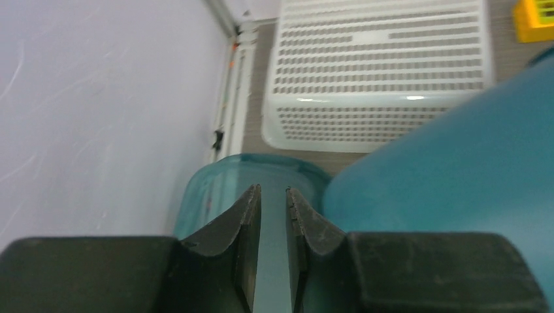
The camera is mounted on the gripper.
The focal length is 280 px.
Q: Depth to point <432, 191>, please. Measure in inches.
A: The depth is 8.2 inches.
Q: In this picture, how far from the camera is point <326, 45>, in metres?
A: About 0.393 metres.
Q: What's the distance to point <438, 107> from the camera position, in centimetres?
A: That's 33.8 centimetres.
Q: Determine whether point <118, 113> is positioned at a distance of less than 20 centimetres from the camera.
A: Nope.
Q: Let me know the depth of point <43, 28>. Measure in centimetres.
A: The depth is 25.5 centimetres.
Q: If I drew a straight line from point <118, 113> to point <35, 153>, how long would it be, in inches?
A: roughly 4.0 inches
